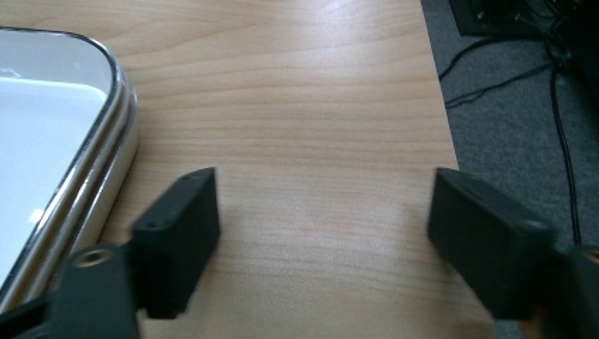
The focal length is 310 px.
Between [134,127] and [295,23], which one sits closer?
[134,127]

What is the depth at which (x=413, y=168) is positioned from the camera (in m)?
0.116

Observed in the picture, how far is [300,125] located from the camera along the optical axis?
0.416ft

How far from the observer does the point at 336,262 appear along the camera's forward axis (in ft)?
0.326

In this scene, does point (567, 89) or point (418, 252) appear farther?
point (567, 89)

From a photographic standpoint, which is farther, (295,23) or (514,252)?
(295,23)

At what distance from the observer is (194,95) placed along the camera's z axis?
135 mm

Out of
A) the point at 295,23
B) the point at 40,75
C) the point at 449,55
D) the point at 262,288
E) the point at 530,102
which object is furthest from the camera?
the point at 449,55

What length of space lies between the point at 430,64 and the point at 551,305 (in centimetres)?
11.4

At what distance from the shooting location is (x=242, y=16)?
0.163 meters

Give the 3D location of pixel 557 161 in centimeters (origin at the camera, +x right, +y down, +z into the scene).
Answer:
(76.0, -2.2, 89.6)

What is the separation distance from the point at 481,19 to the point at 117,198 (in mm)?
1456

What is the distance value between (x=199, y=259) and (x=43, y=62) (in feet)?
0.355

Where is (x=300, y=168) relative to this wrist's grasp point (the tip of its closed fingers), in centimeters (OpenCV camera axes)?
(-0.8, -0.7, 0.4)

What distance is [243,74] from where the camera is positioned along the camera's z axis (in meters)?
0.141

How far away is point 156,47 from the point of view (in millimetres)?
151

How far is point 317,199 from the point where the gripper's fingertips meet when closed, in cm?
0.5

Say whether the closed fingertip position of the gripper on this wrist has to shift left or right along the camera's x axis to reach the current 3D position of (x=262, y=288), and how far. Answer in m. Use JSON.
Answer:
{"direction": "left", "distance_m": 0.020}

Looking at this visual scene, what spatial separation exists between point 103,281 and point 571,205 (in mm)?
1096

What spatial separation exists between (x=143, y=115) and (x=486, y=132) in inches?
41.28

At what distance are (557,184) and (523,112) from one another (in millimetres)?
261

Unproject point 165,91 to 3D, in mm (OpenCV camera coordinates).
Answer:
(-59, -35, 136)

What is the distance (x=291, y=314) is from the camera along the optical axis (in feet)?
0.301

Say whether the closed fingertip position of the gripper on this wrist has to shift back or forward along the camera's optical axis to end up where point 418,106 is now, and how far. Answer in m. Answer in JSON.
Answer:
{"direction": "forward", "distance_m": 0.019}

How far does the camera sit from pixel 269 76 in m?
0.140

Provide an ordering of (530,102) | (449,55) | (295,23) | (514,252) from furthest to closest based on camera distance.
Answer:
(449,55), (530,102), (295,23), (514,252)

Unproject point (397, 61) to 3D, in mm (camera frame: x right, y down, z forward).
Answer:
(47, -51, 145)
